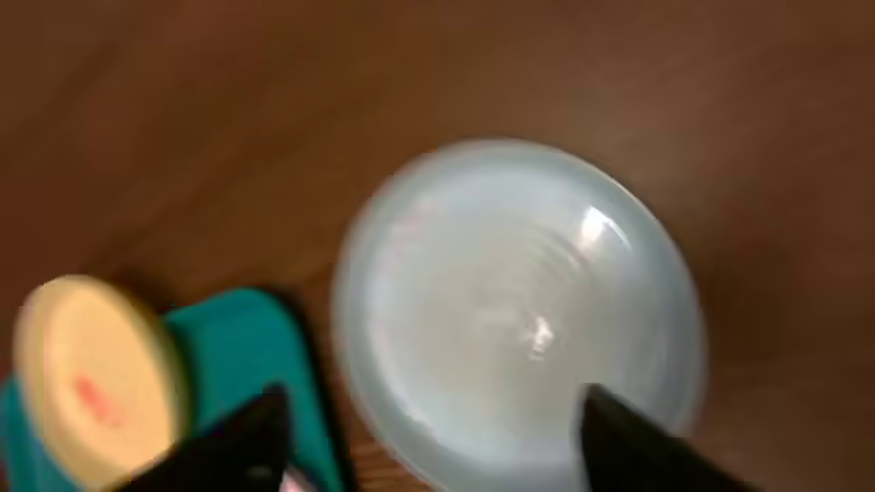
<question>What is the depth gap between the gripper fingertips and the blue plate seen at 520,308, along the approach direction only (centimetres)? A rough figure will do.</question>
<answer>Roughly 13 centimeters.</answer>
<question>Would you say the blue plate seen at 520,308 is left or right of the gripper?</question>
<answer>Right.</answer>
